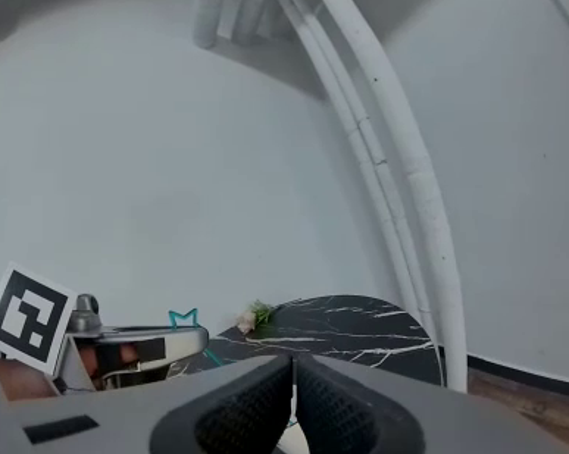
Input: If you measured from the camera, how much farther would the point at (x=130, y=121) be than the point at (x=422, y=58)?
Output: 18.9 cm
Input: If you measured from the camera, how much farther would the point at (x=369, y=237) be than the point at (x=149, y=200)?
Output: 35.1 cm
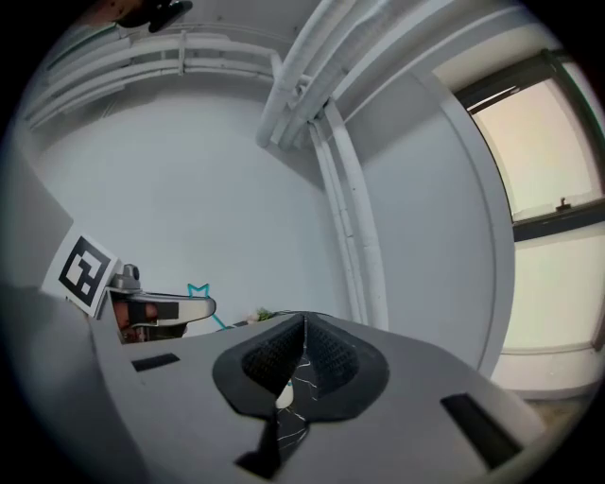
Input: If you measured from the camera, how much farther would the point at (x=221, y=180) be than the point at (x=181, y=252)?
Output: 17.0 cm
